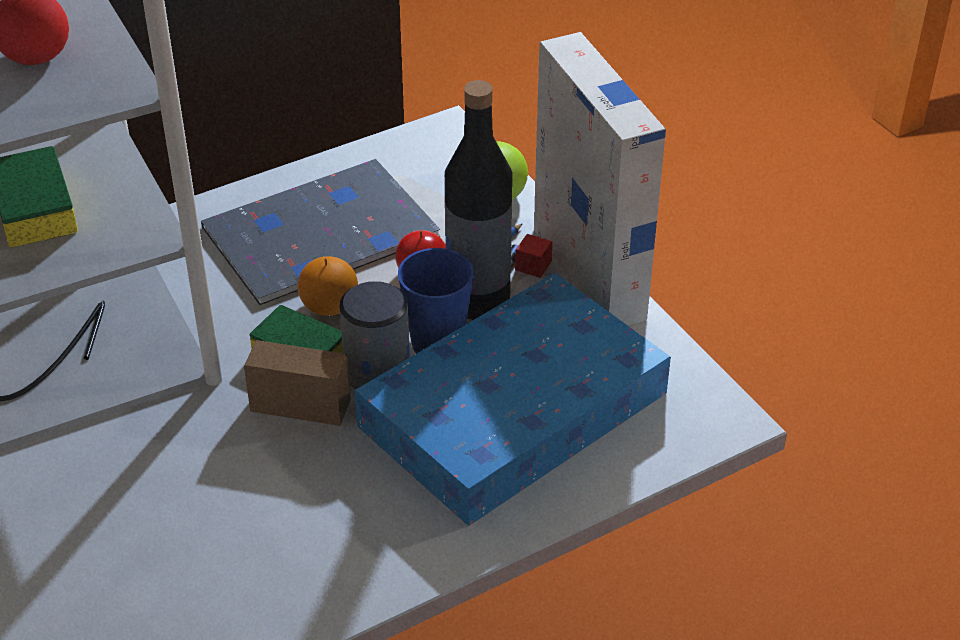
Looking through the camera, the box at (511, 395) is about 1.69 m away.
Looking through the camera, the sponge at (34, 197) is about 1.66 m away.
In this image, the depth of the cup at (435, 280) is roughly 1.81 m.
From the viewpoint of this photo, pixel (305, 455) is 1.71 m away.
The depth of pixel (355, 229) is 1.97 m.
The camera is separated from pixel (953, 486) by 2.65 m.
From where the picture was taken, pixel (283, 378) is about 1.71 m away.
